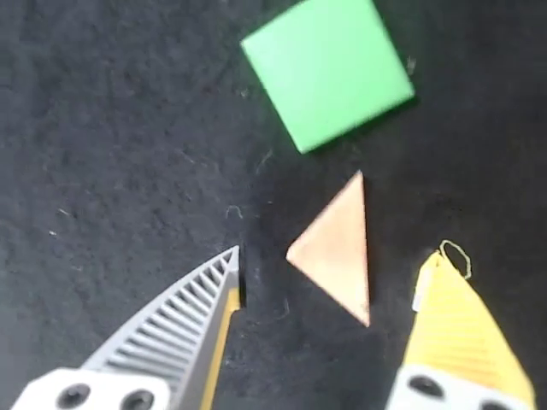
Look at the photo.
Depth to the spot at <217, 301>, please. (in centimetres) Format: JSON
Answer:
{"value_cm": 10.4}
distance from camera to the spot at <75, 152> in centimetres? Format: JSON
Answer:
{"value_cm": 14.1}
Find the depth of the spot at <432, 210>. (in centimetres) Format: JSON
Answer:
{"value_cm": 12.1}
